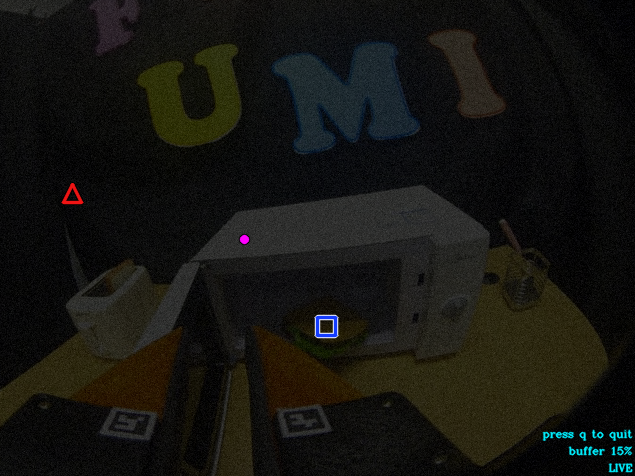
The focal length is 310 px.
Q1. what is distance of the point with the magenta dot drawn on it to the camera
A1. 44.2 cm

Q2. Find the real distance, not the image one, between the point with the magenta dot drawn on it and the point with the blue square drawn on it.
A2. 19.2 cm

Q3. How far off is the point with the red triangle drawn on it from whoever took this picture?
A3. 78.0 cm

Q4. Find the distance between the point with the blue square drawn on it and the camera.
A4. 44.2 cm

